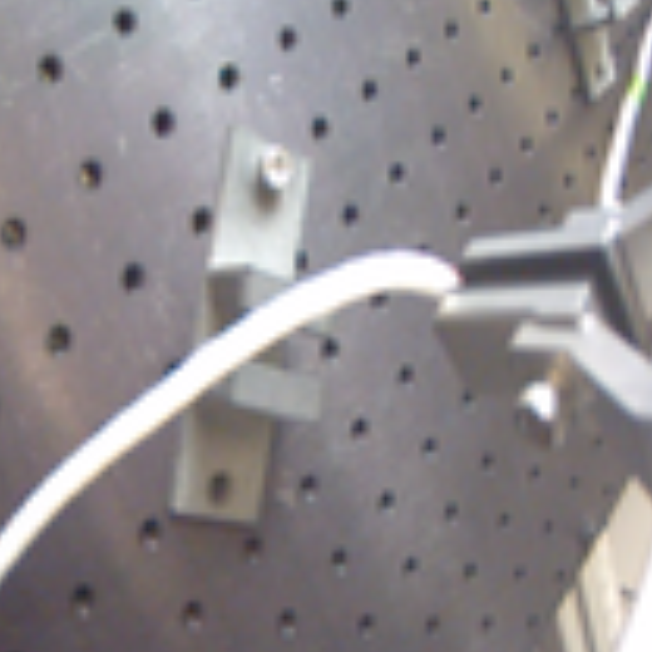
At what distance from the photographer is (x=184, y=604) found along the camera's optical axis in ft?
0.631

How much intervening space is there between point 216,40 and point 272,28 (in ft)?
0.069

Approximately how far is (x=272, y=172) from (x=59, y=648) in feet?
0.408

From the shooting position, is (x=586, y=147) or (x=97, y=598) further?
(x=586, y=147)

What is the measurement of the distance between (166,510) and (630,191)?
0.936 feet

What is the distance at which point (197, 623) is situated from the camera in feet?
0.640

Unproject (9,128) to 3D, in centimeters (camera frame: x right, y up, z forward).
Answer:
(-8.4, 3.9, 15.9)

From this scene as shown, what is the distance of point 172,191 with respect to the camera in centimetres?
18.8

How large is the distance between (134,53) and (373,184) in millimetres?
92

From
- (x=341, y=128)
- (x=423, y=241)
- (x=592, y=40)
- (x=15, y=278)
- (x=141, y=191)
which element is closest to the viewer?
(x=15, y=278)

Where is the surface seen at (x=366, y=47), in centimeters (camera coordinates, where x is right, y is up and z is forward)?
(1.5, 7.5, 22.9)

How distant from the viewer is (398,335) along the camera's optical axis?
23.9cm

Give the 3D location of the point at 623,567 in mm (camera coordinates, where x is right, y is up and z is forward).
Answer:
(369, -226, 743)

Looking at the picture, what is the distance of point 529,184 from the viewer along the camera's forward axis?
0.285 meters

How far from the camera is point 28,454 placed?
0.538ft

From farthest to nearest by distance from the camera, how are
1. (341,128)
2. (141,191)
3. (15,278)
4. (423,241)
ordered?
(423,241)
(341,128)
(141,191)
(15,278)

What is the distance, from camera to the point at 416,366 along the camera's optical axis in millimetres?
245

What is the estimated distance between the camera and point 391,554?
0.241 meters

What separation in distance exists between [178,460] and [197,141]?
0.071m

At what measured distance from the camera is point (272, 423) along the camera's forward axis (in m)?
0.209

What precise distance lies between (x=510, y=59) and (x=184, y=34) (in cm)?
15.5

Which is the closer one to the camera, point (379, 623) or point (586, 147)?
point (379, 623)

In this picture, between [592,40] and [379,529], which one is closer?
[379,529]
